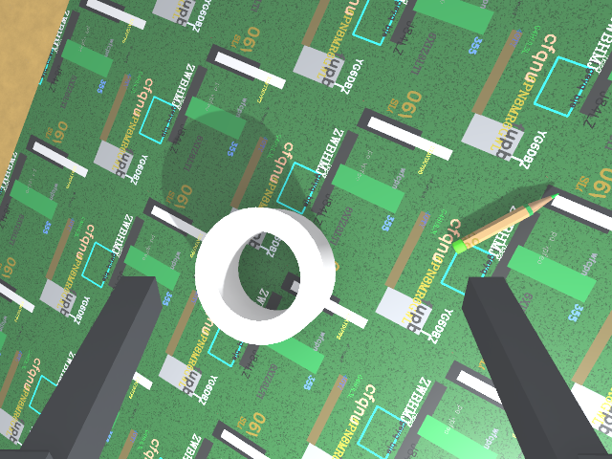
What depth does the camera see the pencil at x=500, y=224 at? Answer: ~14 inches
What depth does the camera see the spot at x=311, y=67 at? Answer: ~16 inches
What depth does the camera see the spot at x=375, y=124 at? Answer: ~16 inches
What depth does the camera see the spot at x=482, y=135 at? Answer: ~15 inches
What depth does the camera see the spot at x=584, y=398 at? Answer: ~14 inches
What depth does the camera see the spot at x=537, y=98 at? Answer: ~14 inches
